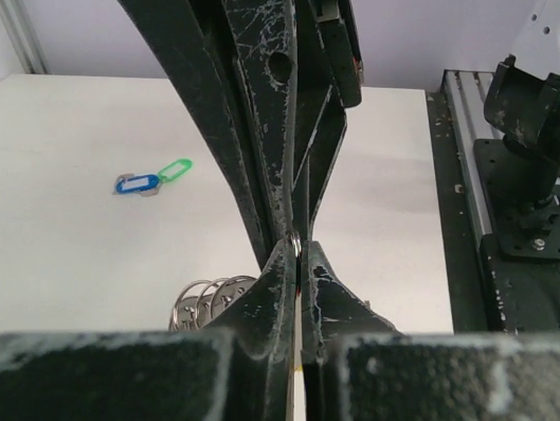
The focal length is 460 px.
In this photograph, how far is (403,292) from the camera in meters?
0.403

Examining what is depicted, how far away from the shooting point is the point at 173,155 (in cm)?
58.6

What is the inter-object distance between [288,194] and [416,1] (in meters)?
0.625

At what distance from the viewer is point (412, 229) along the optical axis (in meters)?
0.461

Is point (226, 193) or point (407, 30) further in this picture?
point (407, 30)

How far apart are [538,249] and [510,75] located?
0.529ft

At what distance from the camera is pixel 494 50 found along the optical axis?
0.683 metres

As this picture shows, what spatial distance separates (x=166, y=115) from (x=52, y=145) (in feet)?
0.508

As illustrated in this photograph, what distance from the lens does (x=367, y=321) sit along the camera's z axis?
8.4 cm

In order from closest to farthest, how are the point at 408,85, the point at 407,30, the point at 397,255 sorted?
the point at 397,255 → the point at 407,30 → the point at 408,85

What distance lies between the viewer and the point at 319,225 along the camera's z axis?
475 millimetres

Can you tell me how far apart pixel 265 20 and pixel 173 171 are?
45.0cm

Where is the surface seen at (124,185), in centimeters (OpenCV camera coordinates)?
(-17.9, -3.0, 53.7)

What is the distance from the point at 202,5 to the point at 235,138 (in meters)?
0.040

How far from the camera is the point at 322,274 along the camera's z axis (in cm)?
11.5

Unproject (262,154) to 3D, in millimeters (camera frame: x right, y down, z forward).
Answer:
(-6, -18, 147)

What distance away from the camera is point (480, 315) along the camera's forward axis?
388 millimetres

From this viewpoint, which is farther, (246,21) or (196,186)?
(196,186)

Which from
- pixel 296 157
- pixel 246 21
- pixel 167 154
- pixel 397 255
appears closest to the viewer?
pixel 246 21

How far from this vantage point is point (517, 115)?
15.51 inches

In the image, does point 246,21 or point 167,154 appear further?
point 167,154

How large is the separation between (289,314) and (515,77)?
38.8 cm

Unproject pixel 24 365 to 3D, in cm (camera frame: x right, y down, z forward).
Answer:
(-1.8, 1.1, 3.4)
